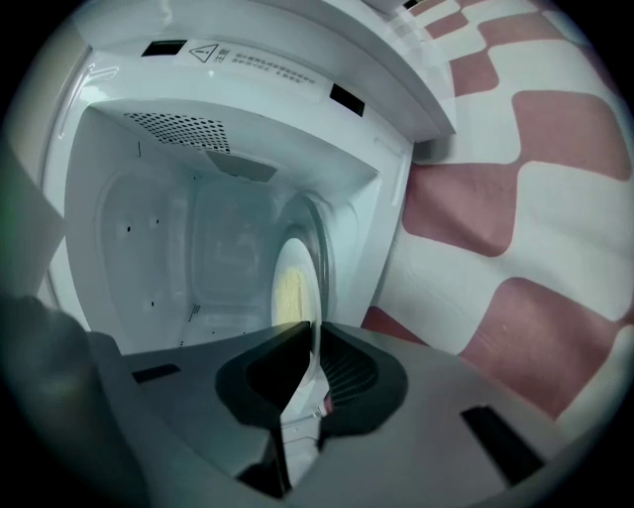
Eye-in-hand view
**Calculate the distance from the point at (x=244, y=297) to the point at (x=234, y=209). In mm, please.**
~196 millimeters

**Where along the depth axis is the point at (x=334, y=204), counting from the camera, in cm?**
~12.7 centimeters

